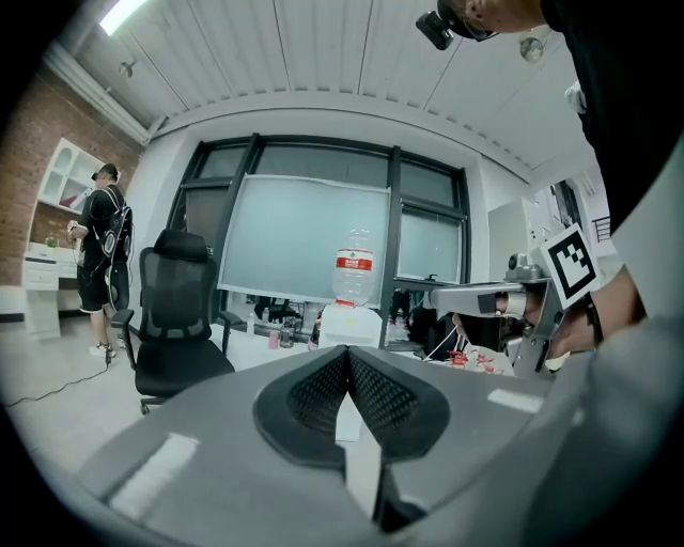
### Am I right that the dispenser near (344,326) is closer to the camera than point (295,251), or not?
Yes.

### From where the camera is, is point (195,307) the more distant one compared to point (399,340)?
No.

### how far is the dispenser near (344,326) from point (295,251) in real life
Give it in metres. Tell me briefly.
The estimated distance from the dispenser near (344,326) to point (295,251) is 0.95 metres.

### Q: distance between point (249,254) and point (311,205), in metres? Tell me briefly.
Measured point to point, point (249,254) and point (311,205) are 0.77 metres apart.

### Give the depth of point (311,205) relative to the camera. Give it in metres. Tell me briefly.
Measured from the camera, point (311,205) is 1.48 metres away.

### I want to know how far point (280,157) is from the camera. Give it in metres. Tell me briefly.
Along the camera's viewing axis, point (280,157) is 1.54 metres out.

